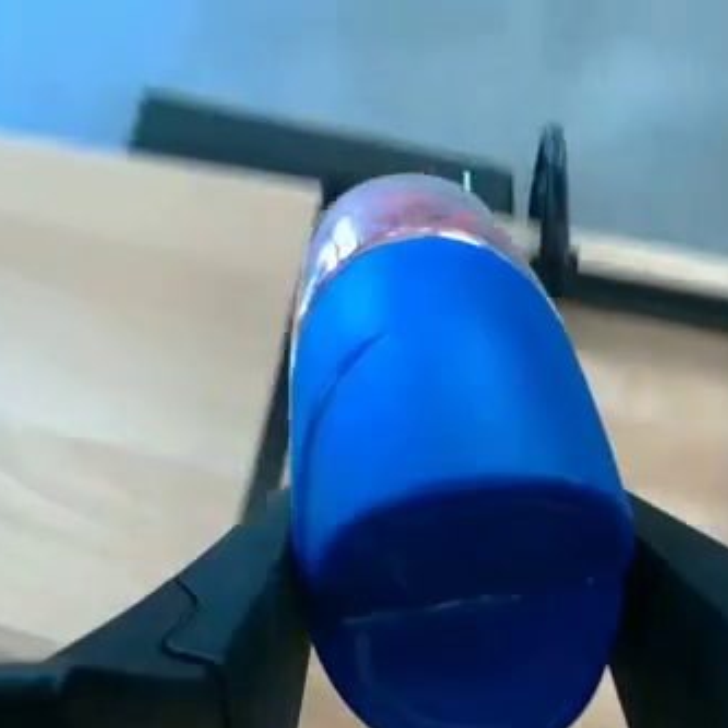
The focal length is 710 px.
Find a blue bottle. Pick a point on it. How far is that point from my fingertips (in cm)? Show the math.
Where the fingertips would meet: pixel (453, 516), depth ≈ 10.9 cm
Blue bottle: pixel (451, 503), depth ≈ 7.6 cm
Forward = object depth - fingertip depth = 7.6 - 10.9 = -3.3 cm
Right of the fingertips ≈ -0.3 cm
Down from the fingertips ≈ -0.7 cm
Distance = sqrt(forward^2 + right^2 + down^2) = sqrt((-3.3)^2 + (-0.3)^2 + (-0.7)^2) = 3.4 cm
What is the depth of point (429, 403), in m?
0.083
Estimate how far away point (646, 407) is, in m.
0.411
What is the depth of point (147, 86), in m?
1.429
